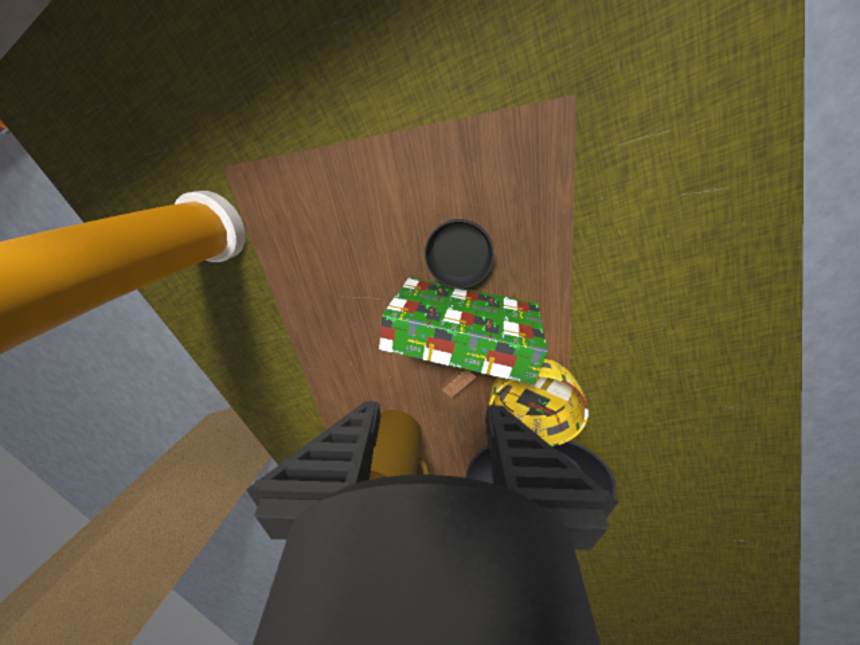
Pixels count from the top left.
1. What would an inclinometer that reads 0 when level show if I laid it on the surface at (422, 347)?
roughly 0 deg
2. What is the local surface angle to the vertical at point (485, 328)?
roughly 0 deg
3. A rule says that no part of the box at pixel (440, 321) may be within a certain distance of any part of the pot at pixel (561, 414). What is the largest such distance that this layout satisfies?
roughly 3 centimeters
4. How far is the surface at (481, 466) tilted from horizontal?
roughly 23 deg
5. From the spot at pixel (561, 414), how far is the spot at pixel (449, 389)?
roughly 16 centimeters
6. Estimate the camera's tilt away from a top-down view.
roughly 30 deg
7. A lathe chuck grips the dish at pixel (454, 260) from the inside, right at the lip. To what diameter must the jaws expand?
roughly 8 centimeters
